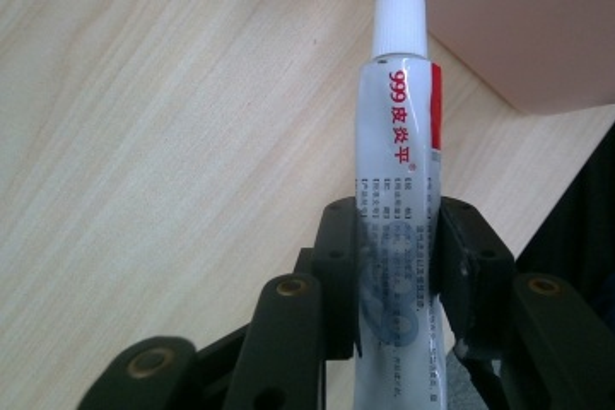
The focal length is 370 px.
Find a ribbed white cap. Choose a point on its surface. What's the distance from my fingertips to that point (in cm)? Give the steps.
Where the fingertips would meet: pixel (394, 229), depth ≈ 11.4 cm
Ribbed white cap: pixel (400, 29), depth ≈ 9.6 cm
Ahead = object depth - fingertip depth = 9.6 - 11.4 = -1.8 cm
Right of the fingertips ≈ 0.0 cm
Down from the fingertips ≈ -5.3 cm
Distance = sqrt(ahead^2 + right^2 + down^2) = sqrt((-1.8)^2 + 0.0^2 + (-5.3)^2) = 5.6 cm
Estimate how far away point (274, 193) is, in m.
0.189
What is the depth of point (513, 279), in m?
0.074
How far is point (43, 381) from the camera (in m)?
0.178
